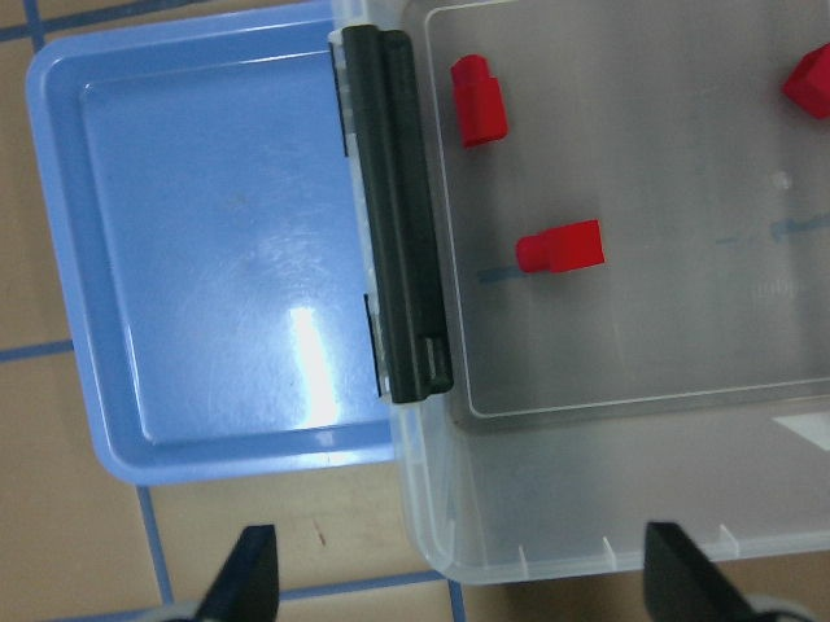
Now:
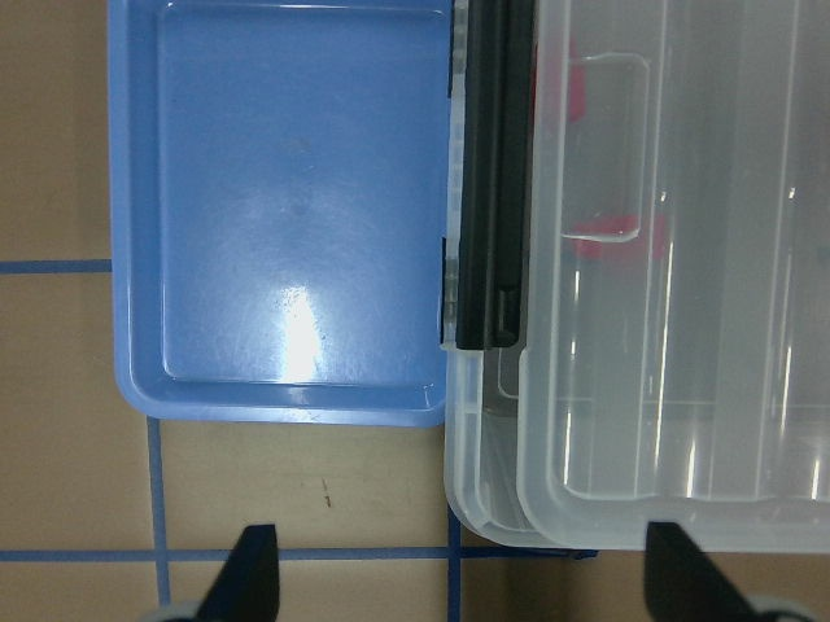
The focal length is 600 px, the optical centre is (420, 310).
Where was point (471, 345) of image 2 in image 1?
[405, 398]
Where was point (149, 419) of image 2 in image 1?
[138, 487]
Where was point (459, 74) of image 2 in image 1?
[351, 133]
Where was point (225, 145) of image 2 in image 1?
[165, 213]
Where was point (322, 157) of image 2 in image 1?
[261, 209]
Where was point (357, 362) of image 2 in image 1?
[328, 403]
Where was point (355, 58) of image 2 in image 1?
[278, 108]
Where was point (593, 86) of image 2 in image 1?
[516, 98]
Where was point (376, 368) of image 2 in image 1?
[348, 407]
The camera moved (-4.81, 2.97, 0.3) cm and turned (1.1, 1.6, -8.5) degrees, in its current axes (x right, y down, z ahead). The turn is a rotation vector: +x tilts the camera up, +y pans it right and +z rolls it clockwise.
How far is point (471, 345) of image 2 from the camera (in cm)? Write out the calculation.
Same point in image 1: (405, 398)
Lens distortion: small
Corrected for the turn = (405, 398) rotated by (-1.1, -1.6, 8.5) degrees = (374, 405)
Parallax in x = 374 - 471 = -97 px
Pixels from centre = 374 - 420 = -46 px
Depth = (focal length × move right - pixels from centre × move ahead) / parallax = (600 × (-4.81) - (-46) × 0.3) / (-97) = (-2886 - (-13.8)) / (-97) = -2872.2 / (-97) = 29.6 cm
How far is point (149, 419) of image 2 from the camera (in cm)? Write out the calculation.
Same point in image 1: (138, 487)
Lens distortion: small
Corrected for the turn = (138, 487) rotated by (-1.1, -1.6, 8.5) degrees = (91, 456)
Parallax in x = 91 - 149 = -58 px
Pixels from centre = 91 - 420 = -329 px
Depth = (focal length × move right - pixels from centre × move ahead) / parallax = (600 × (-4.81) - (-329) × 0.3) / (-58) = (-2886 - (-98.7)) / (-58) = -2787.3 / (-58) = 48.1 cm
